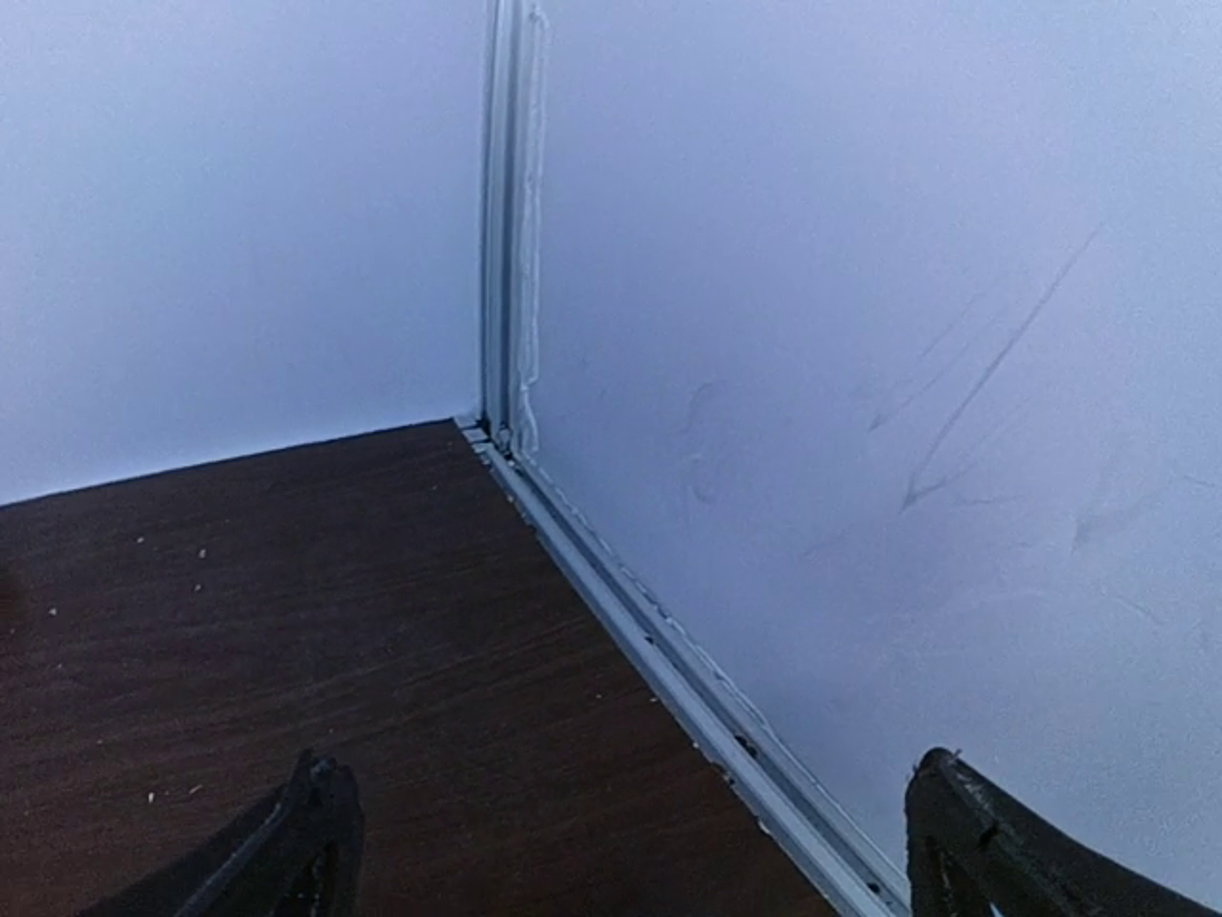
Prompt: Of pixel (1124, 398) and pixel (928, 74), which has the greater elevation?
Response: Pixel (928, 74)

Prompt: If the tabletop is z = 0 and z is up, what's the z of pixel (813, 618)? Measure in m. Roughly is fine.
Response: Around 0.04m

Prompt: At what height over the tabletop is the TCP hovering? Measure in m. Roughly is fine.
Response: Around 0.16m

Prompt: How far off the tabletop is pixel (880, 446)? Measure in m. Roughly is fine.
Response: Around 0.14m

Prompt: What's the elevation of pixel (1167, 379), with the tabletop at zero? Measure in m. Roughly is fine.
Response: Around 0.21m

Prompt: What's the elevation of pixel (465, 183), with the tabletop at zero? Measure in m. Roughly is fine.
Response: Around 0.21m

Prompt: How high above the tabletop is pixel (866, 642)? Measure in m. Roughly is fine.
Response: Around 0.05m

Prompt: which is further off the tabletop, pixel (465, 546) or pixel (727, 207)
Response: Pixel (727, 207)

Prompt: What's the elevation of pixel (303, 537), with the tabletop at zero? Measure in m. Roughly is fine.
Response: Around 0.00m

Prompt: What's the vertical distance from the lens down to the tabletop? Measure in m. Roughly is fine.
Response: Around 0.25m

